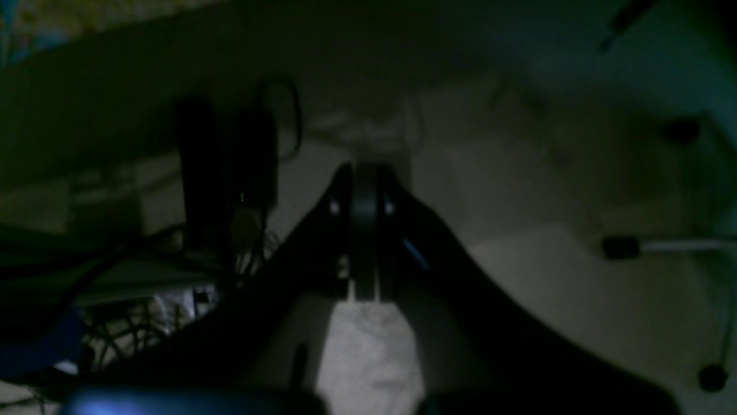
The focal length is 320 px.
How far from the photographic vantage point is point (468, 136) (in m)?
0.194

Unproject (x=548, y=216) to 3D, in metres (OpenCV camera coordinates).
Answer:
(0.108, 0.005, 0.192)

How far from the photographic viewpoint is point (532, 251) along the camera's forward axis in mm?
191

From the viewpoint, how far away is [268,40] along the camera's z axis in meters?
0.194

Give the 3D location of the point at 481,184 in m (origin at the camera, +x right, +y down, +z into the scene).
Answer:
(0.068, -0.014, 0.192)

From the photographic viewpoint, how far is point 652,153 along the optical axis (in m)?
0.193

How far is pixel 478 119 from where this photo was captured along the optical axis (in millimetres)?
194

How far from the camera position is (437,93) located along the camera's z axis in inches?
7.64

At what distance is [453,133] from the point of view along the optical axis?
0.194 meters

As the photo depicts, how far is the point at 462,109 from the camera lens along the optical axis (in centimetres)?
19.4

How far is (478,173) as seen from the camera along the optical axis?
19.3 cm

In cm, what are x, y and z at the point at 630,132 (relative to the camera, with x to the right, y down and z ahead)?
(15.8, -4.5, 19.3)
